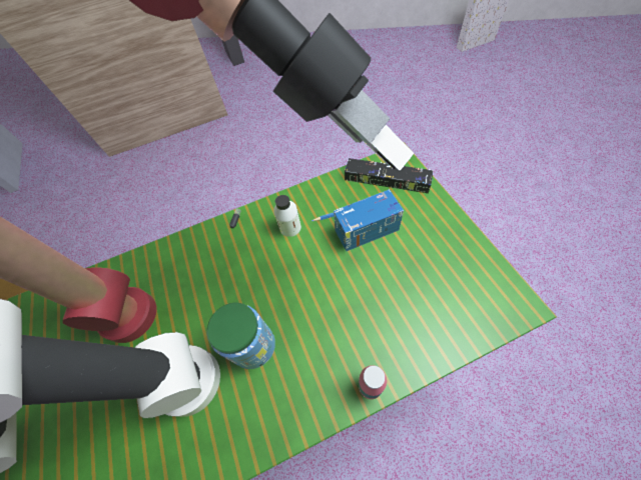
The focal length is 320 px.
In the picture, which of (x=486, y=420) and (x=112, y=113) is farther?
(x=112, y=113)

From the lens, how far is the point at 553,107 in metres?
1.825

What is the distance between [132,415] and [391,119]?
182.9 centimetres

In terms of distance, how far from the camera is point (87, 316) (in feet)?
1.705

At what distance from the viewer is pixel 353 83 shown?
9.65 inches

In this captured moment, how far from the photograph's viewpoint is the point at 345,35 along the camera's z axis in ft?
0.780

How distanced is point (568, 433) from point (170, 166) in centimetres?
212.6

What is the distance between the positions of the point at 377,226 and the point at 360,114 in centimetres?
38.6

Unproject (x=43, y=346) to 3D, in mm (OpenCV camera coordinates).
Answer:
(-285, 110, 330)

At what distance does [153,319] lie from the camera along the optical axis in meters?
0.646

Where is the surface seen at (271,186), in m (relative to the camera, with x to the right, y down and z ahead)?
(-0.257, -0.284, 1.697)

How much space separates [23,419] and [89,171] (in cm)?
169.6

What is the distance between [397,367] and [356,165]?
460mm

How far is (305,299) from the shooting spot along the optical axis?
647mm

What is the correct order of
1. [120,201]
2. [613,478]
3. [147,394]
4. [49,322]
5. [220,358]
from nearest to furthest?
1. [147,394]
2. [220,358]
3. [49,322]
4. [613,478]
5. [120,201]

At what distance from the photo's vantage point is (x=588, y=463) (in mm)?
1001

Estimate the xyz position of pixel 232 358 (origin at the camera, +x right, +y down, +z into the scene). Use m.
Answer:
(-0.136, 0.184, 0.496)

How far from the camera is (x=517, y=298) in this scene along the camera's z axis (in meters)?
0.613

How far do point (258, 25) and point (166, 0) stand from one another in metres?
0.068

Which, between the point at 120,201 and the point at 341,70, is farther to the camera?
the point at 120,201

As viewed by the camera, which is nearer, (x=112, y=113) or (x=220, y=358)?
(x=220, y=358)

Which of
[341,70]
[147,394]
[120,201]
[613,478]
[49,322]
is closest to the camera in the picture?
[341,70]

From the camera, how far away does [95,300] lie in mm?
532
